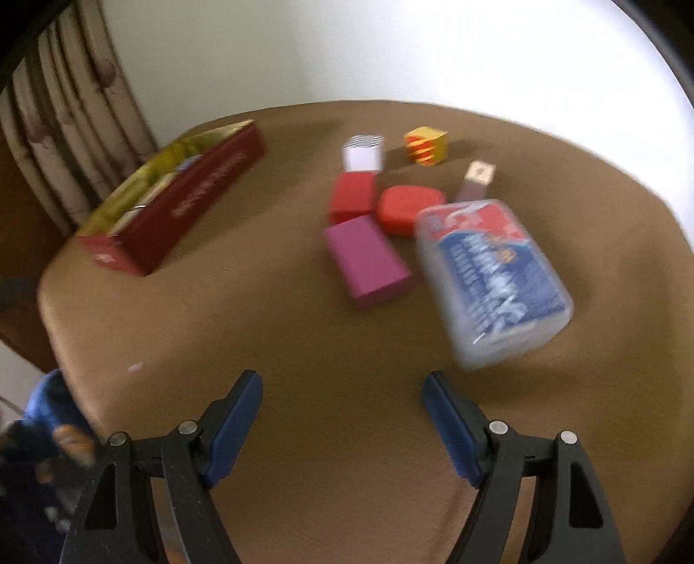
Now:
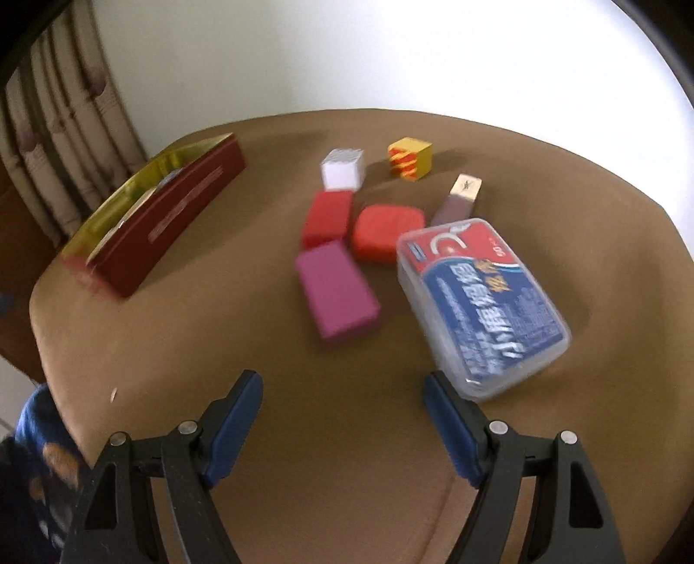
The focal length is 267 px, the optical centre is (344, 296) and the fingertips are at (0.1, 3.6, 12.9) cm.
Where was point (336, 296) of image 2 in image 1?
[366, 262]
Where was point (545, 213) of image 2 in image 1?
[553, 200]
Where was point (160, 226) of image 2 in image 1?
[183, 204]
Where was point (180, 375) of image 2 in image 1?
[204, 348]
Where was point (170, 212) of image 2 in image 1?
[192, 192]
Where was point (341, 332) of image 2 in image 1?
[372, 292]
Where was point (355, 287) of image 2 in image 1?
[385, 254]
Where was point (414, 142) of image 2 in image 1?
[430, 131]
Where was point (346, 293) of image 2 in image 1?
[375, 259]
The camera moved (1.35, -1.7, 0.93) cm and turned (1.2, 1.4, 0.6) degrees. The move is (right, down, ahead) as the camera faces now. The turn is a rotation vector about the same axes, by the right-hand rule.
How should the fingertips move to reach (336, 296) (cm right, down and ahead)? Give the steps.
Same point in image 1: (366, 262)
Lens distortion: small
Corrected for the turn = (366, 262) rotated by (-1.2, -1.4, -0.6) degrees = (359, 268)
Parallax in y = 268 − 296 = -28 px
Pixels from centre = 268 − 296 = -28 px
Depth = (focal length × move down − pixels from centre × move ahead) / parallax = (267 × (-1.7) − (-28) × 0.93) / (-28) = (-453.9 − (-26.04)) / (-28) = -427.86 / (-28) = 15.3 cm
Right of the camera = (x − centre x) × depth / focal length = (336 − 344) × 15.3 / 267 = -0.5 cm
Down from the camera = (y − centre y) × depth / focal length = (296 − 296) × 15.3 / 267 = 0.0 cm
Offset = (right, down, depth) − fingertips = (-0.5, 0.0, 15.3) − (0.1, 3.6, 12.9) = (-0.6, -3.6, 2.4) cm
Would the fingertips close on that exact spot? no
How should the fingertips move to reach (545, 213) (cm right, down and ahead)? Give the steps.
Same point in image 1: (553, 200)
Lens distortion: too large to triangulate
Depth ≈ 19.8 cm
Right of the camera ≈ 19.9 cm
Down from the camera ≈ -8.2 cm
Offset = (right, down, depth) − fingertips = (19.9, -8.2, 19.8) − (0.1, 3.6, 12.9) = (19.8, -11.8, 6.9) cm
Would the fingertips close on that exact spot? no
